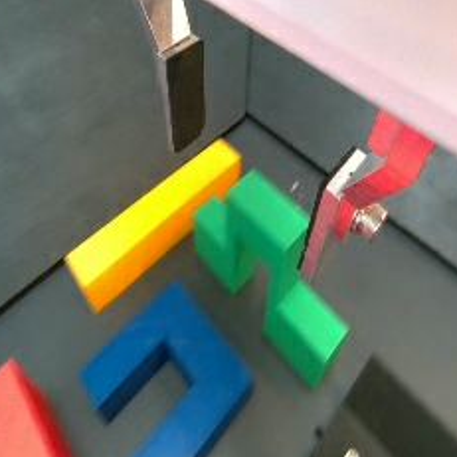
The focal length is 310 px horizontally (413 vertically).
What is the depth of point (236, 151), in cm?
42.3
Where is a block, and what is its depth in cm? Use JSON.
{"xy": [111, 260], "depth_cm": 29.0}
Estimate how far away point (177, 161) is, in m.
0.404
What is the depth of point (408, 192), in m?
0.343
